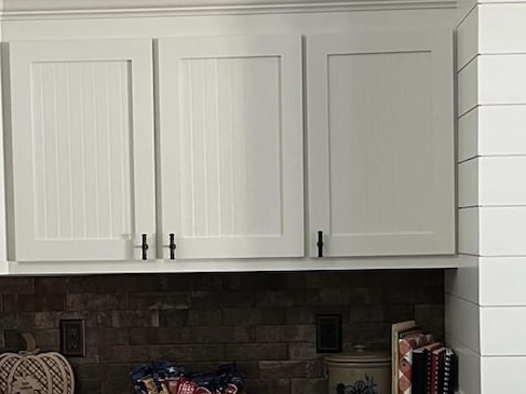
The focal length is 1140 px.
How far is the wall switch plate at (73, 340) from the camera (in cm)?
358.6
